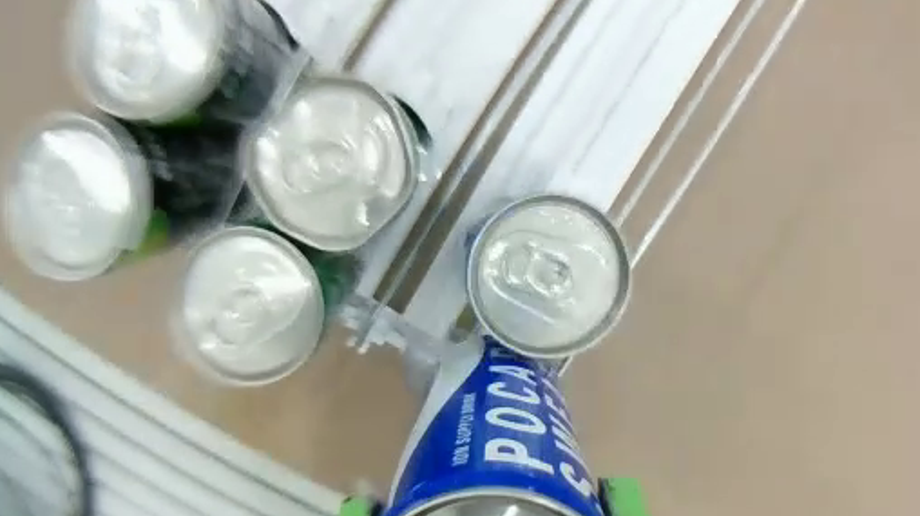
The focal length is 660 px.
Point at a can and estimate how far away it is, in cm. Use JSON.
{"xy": [549, 270], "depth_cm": 20.0}
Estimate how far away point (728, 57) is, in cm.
32.3
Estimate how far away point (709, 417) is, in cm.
38.3
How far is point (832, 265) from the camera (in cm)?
36.5
